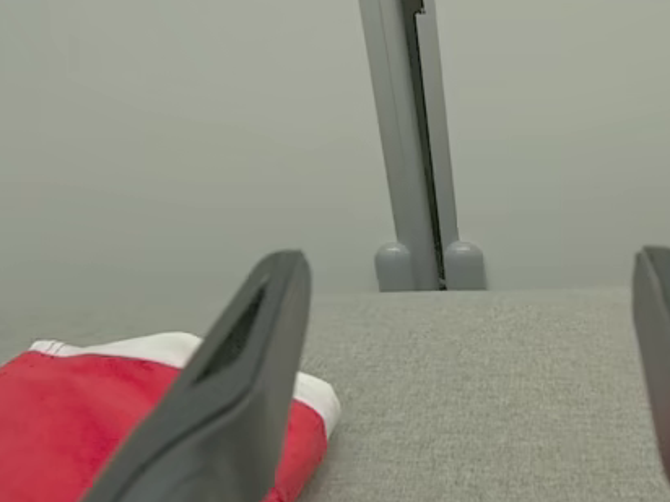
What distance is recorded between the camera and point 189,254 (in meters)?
0.869

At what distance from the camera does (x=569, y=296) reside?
1.464 ft

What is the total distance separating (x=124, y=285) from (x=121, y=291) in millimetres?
12

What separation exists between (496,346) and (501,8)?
1.215 feet

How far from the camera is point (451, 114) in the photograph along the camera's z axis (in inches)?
28.54

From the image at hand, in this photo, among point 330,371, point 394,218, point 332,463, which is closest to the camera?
point 332,463

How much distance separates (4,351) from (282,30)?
1.220 ft

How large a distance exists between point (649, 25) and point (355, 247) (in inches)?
14.02

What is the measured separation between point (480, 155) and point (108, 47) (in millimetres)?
363

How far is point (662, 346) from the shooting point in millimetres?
91

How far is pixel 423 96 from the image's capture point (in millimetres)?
737

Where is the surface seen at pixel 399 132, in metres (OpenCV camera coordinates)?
(0.060, -0.110, 0.749)

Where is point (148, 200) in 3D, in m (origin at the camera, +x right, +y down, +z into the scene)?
(-0.184, -0.052, 0.849)

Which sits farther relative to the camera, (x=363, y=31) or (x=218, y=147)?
(x=218, y=147)

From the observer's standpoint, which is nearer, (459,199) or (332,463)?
(332,463)

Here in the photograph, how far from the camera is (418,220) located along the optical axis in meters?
0.791

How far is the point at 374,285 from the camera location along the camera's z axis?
2.750 feet

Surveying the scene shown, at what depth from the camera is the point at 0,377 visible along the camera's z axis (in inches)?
13.43

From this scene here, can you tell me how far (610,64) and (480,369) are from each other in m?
0.391

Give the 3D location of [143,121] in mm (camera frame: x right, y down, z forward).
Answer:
(-182, -126, 803)

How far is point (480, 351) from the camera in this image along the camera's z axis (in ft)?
1.303

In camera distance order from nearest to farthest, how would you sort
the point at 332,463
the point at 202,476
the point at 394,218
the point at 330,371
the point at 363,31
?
the point at 202,476
the point at 332,463
the point at 330,371
the point at 363,31
the point at 394,218
